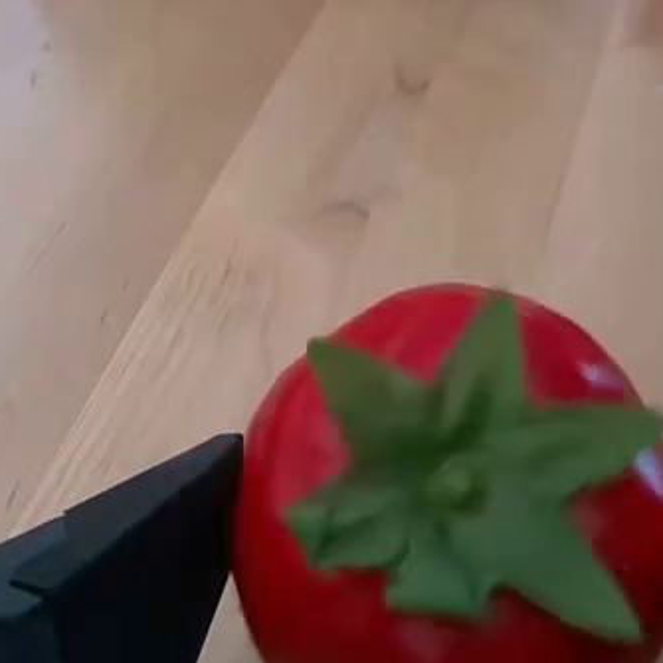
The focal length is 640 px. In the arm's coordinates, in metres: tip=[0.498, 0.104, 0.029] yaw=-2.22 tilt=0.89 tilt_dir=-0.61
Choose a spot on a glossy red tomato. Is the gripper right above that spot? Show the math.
Glossy red tomato: at (460, 517)
Where the gripper would land: (466, 474)
Gap right in the picture: about -0.002 m
Gap up in the picture: about -0.016 m
Picture right, in the arm's axes = (cos(yaw), sin(yaw)) = (cos(-2.22), sin(-2.22)) = (-0.605, -0.797)
Picture up, in the arm's axes = (-sin(yaw), cos(yaw)) = (0.797, -0.605)
Move = gap right * picture right + gap up * picture up = -0.002 * (-0.605, -0.797) + (-0.016) * (0.797, -0.605) = (-0.012, 0.011) m
New position = tip + move = (0.498, 0.104) + (-0.012, 0.011) = (0.486, 0.115) m
Distance to move = sqrt((-0.012)^2 + 0.011^2) = 0.016 m
Lined up (within 0.02 m)? 0.016 < 0.02, so yes
